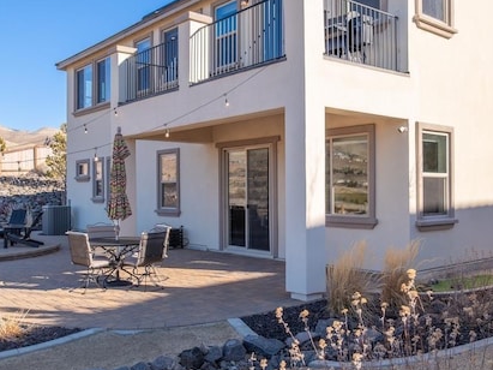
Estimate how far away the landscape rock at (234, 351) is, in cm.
572.9
